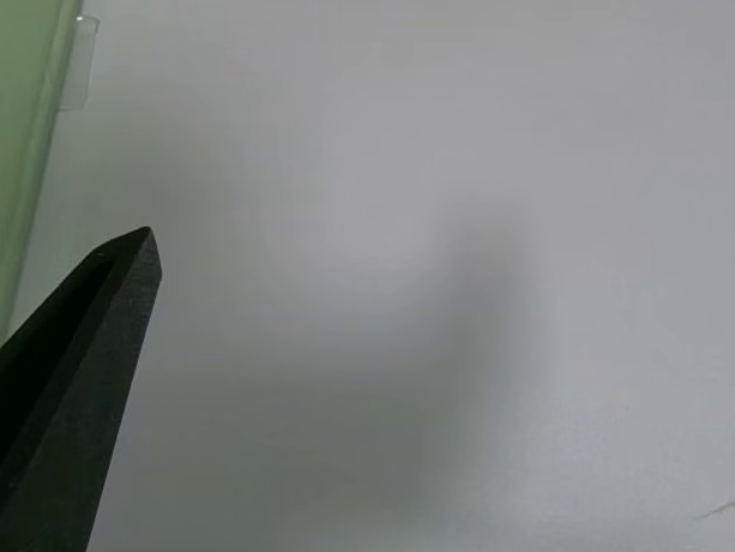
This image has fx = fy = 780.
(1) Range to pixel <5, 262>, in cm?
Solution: Approx. 20.8 centimeters
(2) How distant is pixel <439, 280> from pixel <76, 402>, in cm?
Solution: Approx. 14.3 centimeters
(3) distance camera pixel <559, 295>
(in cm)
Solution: Approx. 22.1 centimeters
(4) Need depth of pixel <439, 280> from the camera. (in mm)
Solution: Approx. 220 millimeters
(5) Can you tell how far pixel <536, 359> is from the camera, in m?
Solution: Approx. 0.215 meters
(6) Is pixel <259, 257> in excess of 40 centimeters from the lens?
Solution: No
